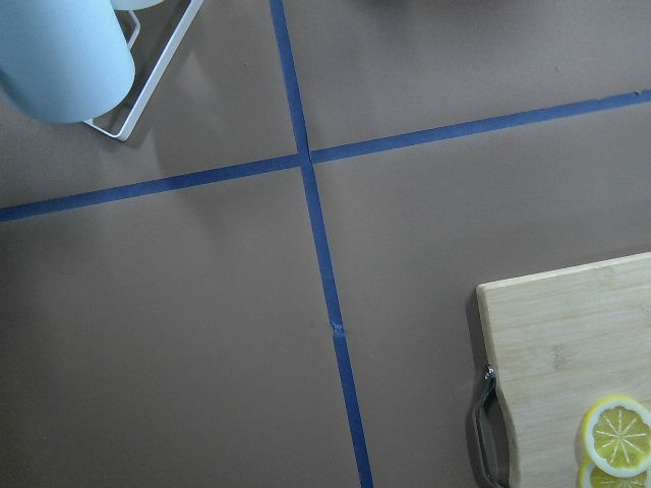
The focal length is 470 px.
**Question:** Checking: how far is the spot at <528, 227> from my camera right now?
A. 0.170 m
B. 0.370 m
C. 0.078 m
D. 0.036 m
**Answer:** B

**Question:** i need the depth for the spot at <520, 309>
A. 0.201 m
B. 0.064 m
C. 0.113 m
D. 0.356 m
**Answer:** D

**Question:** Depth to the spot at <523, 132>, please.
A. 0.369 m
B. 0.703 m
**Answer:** A

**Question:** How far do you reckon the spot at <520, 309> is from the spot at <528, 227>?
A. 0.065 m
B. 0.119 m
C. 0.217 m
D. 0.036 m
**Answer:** A

